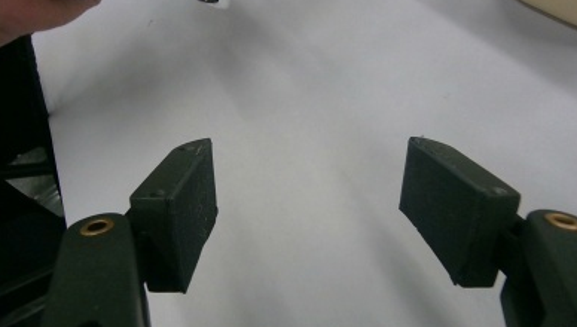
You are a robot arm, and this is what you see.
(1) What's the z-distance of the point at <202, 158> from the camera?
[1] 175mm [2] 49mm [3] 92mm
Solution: [3]
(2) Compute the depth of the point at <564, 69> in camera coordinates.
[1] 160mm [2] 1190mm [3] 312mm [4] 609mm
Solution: [1]
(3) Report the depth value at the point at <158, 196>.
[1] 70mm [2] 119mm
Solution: [1]
